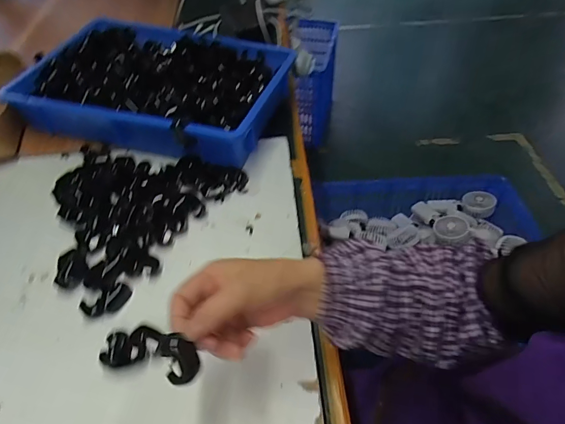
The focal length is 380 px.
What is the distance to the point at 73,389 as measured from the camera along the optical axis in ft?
1.340

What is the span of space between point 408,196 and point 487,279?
0.846 meters

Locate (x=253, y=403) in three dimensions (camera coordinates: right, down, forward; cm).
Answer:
(-3.0, 19.7, 38.7)

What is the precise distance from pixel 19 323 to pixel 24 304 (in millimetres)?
26

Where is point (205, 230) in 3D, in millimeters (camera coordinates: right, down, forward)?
(-109, 27, 547)

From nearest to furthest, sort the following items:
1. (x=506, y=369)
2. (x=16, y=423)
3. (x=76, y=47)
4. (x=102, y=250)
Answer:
1. (x=506, y=369)
2. (x=16, y=423)
3. (x=102, y=250)
4. (x=76, y=47)

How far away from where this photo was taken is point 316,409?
0.380 m

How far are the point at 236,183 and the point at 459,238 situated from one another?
2.362 ft

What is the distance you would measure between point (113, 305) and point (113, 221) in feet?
0.414

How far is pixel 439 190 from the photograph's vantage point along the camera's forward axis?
1177mm

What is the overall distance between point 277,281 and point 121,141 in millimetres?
447

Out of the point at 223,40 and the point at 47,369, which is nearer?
the point at 47,369

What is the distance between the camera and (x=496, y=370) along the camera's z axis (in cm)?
31.1

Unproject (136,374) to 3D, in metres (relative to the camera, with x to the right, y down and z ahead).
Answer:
(-0.158, 0.176, 0.413)

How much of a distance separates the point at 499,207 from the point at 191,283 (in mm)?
1129

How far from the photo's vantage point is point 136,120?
58.9 centimetres

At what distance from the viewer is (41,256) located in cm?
51.5

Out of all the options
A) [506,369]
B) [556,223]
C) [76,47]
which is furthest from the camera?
[556,223]

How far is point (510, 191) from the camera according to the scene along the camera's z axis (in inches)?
44.90

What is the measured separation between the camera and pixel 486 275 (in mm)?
380

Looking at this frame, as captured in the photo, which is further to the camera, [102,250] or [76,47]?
[76,47]

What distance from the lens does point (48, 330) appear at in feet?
1.477

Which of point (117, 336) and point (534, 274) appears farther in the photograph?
point (117, 336)
